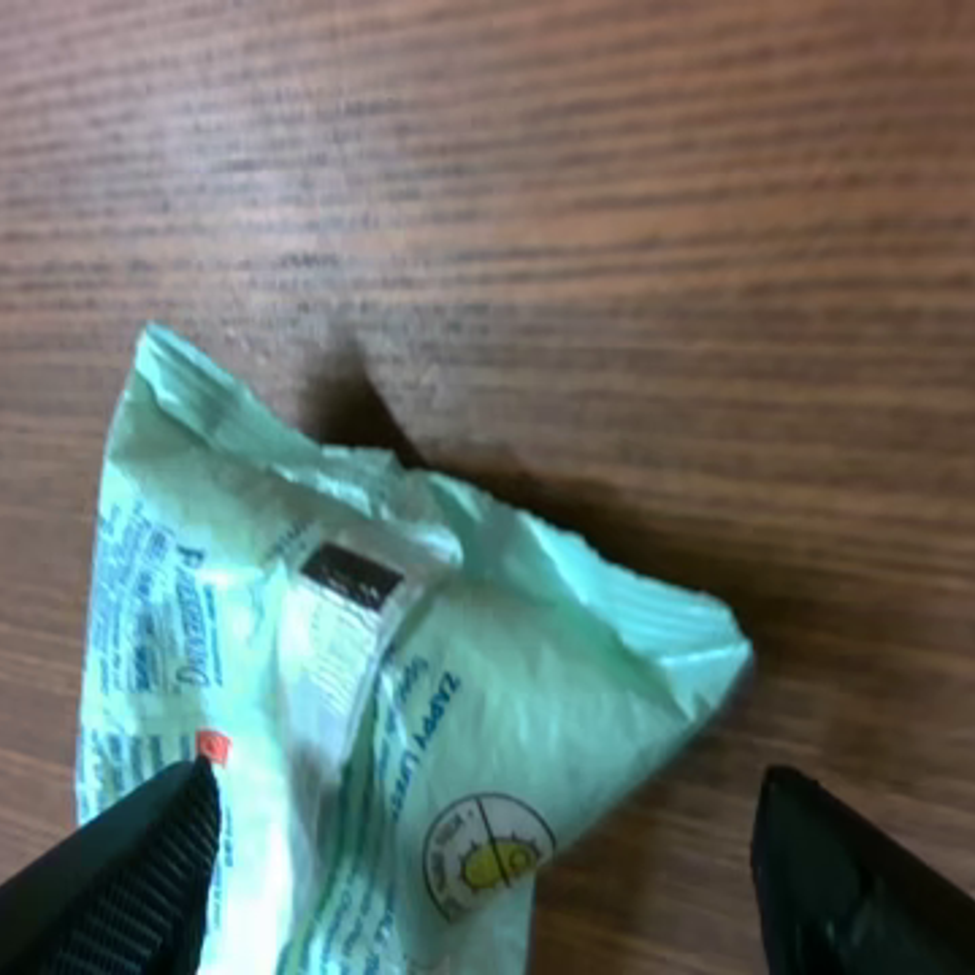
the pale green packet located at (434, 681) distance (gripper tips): 0.7 inches
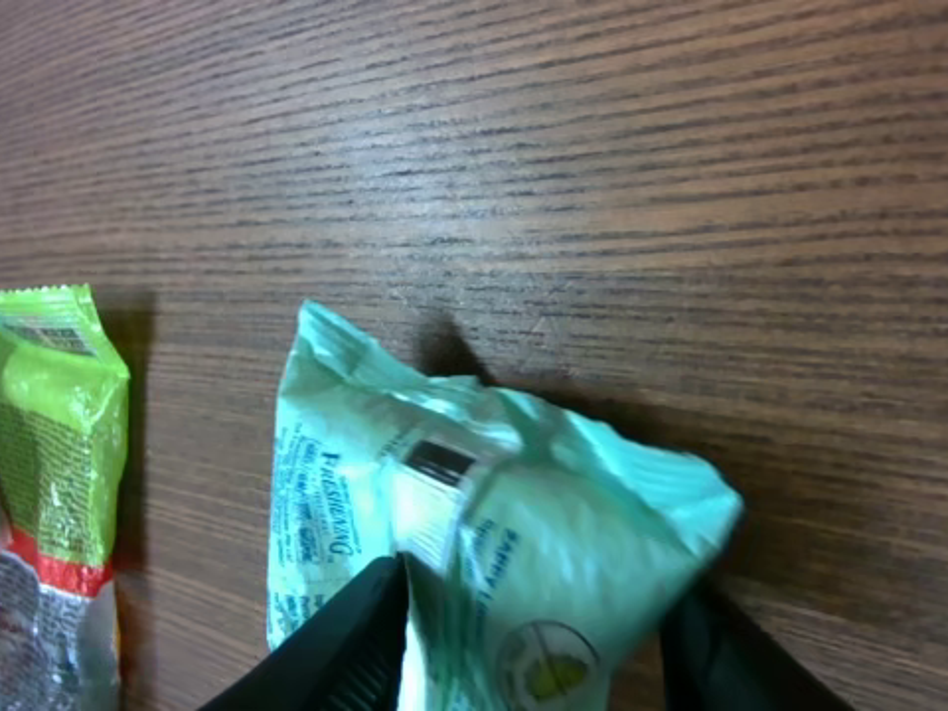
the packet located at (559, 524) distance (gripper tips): 0.7 inches
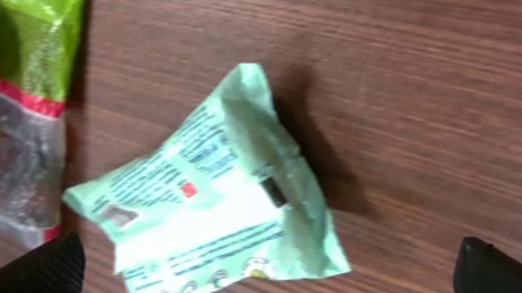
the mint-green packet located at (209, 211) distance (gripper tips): 2.8 inches
